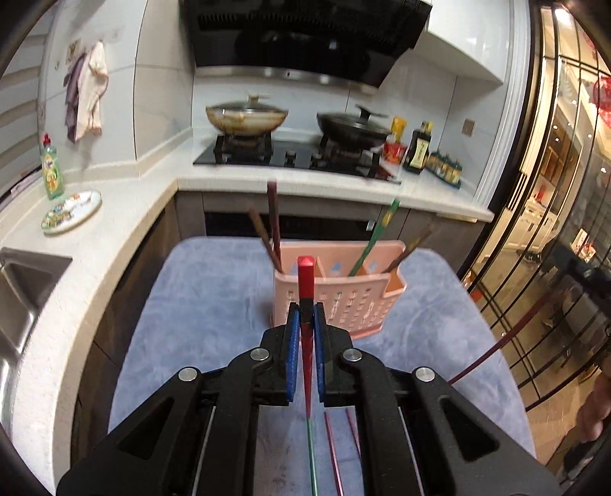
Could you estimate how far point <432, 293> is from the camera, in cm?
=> 46
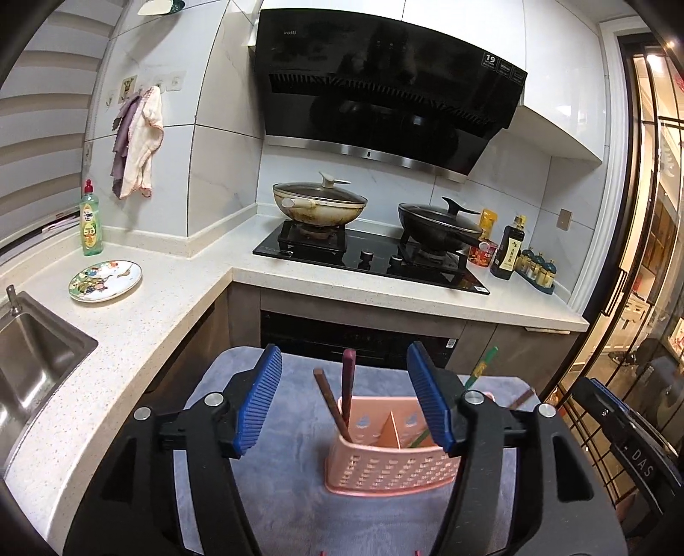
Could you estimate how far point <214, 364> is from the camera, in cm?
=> 43
